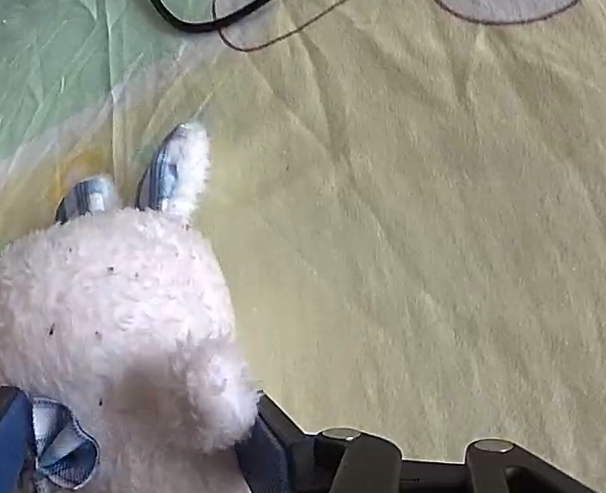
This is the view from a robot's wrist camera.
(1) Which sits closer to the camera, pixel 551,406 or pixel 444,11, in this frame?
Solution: Pixel 551,406.
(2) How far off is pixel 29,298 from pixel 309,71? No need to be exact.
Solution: roughly 13 cm
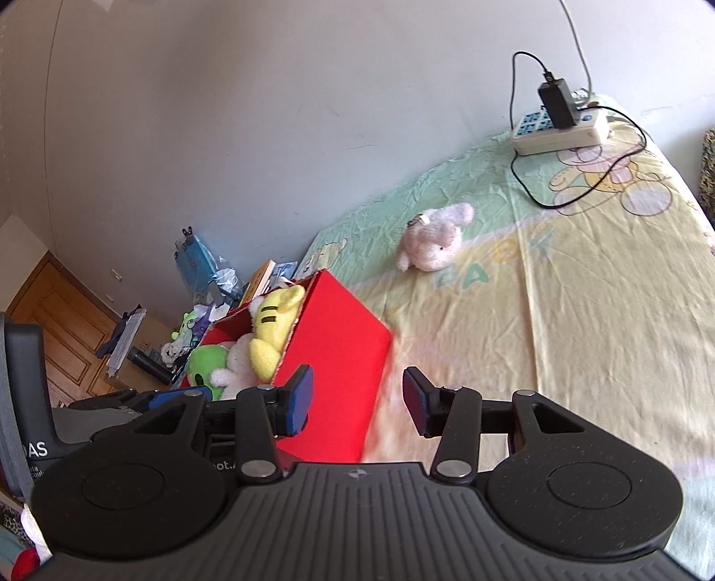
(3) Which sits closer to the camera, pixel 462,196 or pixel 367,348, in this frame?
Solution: Pixel 367,348.
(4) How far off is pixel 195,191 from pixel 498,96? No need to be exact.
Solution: roughly 87 cm
